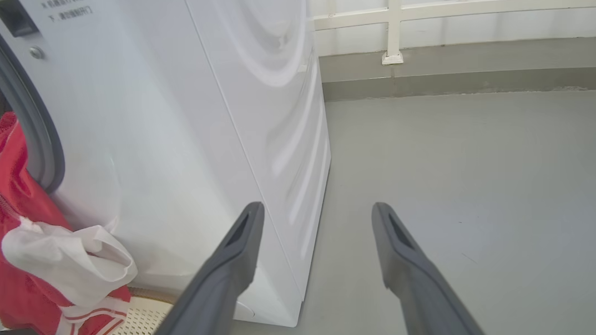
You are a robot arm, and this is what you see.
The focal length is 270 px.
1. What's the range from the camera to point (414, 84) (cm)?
About 79.9 cm
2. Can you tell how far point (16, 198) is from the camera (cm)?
About 26.9 cm
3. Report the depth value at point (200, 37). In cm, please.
About 17.5 cm
